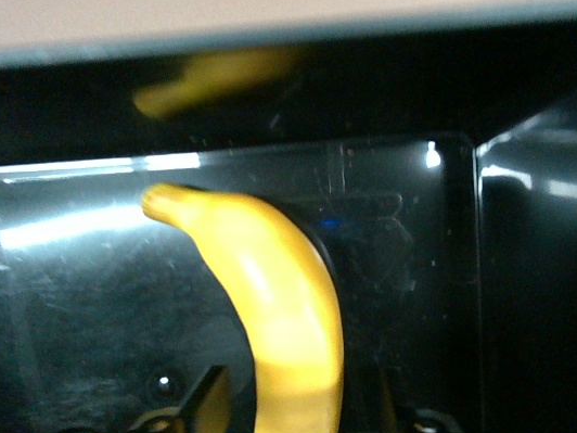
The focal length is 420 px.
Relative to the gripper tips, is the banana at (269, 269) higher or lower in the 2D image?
higher
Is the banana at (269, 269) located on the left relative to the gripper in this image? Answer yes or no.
yes
